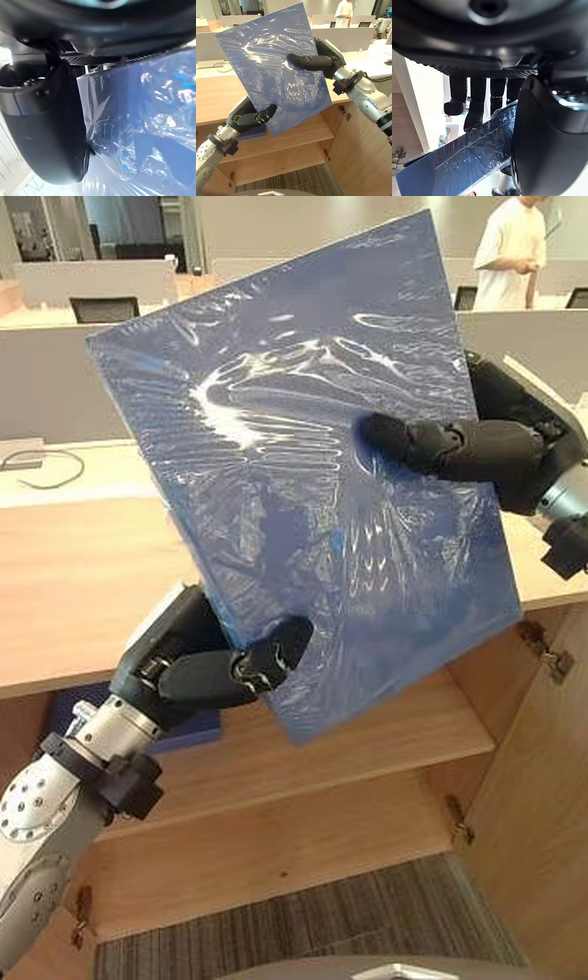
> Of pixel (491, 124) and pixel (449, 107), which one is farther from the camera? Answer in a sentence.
That's pixel (449, 107).
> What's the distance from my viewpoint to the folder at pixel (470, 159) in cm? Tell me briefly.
Close to 9.2 centimeters.
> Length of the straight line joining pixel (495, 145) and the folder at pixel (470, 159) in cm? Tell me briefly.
Close to 2.2 centimeters.
